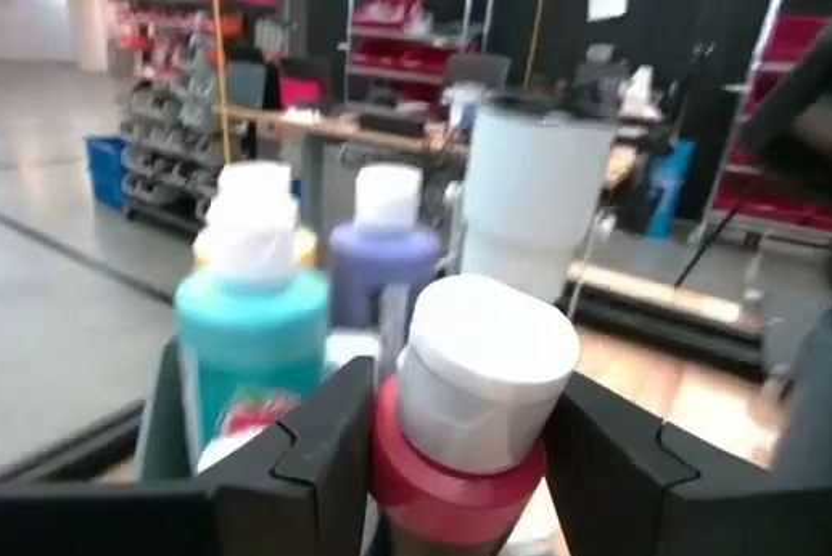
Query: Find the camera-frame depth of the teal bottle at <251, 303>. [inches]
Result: ~6.4 in.
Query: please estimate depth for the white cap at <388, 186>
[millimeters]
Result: ~226 mm.
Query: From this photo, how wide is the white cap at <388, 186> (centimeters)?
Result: ~2.8 cm.
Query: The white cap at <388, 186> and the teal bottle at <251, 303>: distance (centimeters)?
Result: ~9.1 cm.
